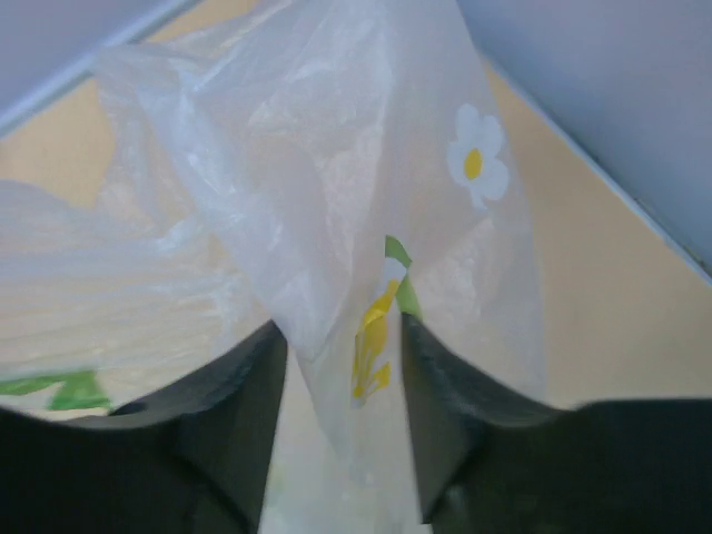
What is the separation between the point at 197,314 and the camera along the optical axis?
40.8 cm

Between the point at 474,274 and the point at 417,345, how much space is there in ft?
0.905

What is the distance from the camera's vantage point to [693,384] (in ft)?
1.059

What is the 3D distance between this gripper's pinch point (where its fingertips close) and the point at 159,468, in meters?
0.099

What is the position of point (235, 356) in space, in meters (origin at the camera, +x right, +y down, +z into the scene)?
(-0.028, 0.020, 0.106)

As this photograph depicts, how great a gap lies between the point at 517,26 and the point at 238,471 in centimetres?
43.2

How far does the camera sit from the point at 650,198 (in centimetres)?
37.0

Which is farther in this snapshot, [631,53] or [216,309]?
[216,309]

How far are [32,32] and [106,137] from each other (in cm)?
14.0

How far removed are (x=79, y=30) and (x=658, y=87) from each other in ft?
1.967

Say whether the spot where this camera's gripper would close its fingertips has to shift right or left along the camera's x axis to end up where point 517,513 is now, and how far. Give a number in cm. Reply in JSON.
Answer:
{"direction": "right", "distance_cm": 1.8}

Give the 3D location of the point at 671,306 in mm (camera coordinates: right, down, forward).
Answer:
(241, 28, 342)

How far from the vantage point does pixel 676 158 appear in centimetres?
32.3

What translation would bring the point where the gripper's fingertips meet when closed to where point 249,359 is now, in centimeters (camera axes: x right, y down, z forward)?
(-1.9, 0.1, -4.6)

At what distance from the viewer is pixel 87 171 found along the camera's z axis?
0.501 metres

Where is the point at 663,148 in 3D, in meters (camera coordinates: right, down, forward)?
(0.226, -0.090, 0.328)

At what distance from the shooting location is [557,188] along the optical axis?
1.272 ft

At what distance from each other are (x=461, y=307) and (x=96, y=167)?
424mm

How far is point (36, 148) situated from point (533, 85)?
55.6cm

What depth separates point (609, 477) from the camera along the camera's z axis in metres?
0.033

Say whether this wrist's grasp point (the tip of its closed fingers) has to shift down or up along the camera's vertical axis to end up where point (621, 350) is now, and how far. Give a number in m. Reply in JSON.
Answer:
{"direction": "down", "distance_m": 0.042}

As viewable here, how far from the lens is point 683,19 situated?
260 mm

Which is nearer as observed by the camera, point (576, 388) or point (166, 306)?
point (576, 388)

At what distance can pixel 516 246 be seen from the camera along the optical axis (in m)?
0.379

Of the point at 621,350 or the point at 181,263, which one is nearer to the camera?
the point at 621,350
